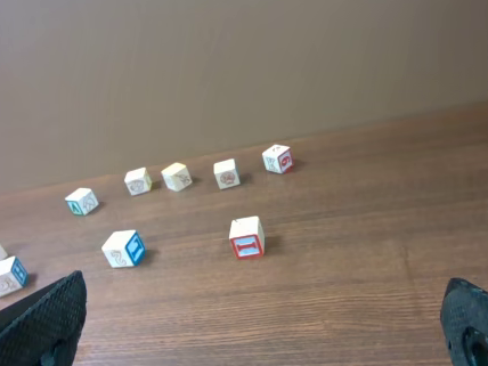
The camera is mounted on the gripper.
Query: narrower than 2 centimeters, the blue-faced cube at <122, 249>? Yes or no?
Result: no
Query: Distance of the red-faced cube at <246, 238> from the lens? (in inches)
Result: 14.9 inches or so.
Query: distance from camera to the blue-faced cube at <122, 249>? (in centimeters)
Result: 40.7 centimeters.
